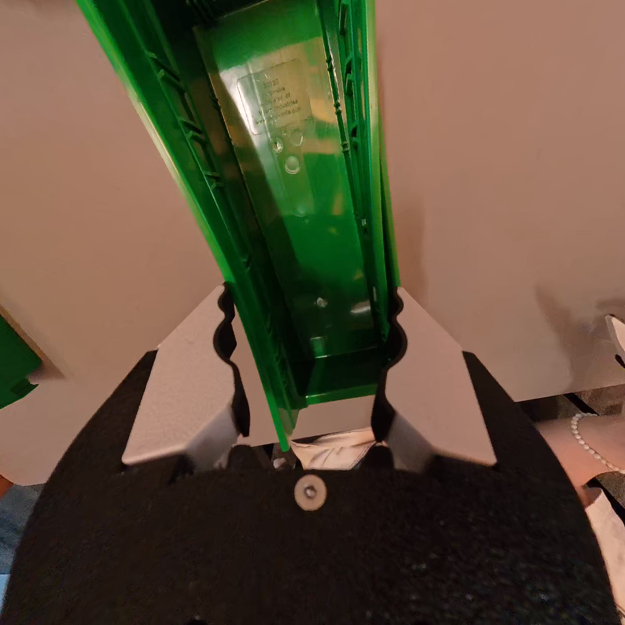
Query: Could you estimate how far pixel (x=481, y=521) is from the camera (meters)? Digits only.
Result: 0.046
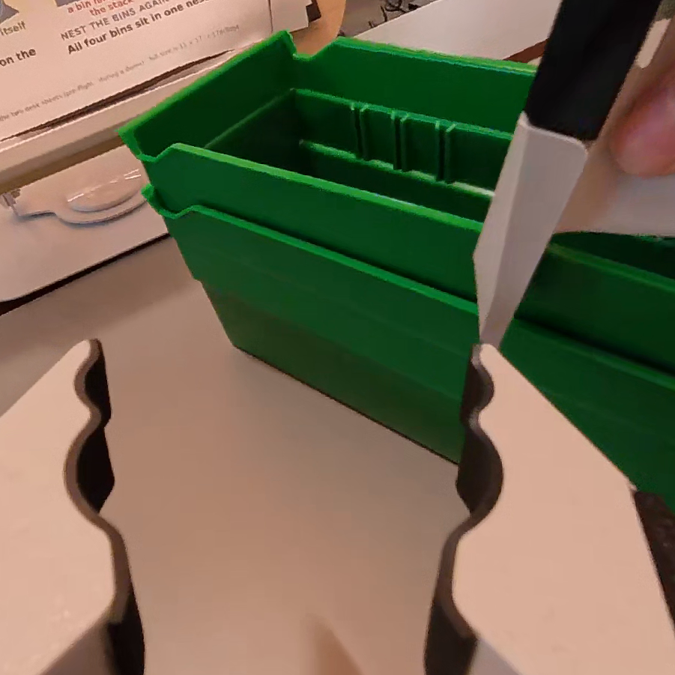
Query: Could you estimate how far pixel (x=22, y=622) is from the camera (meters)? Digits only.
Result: 0.064
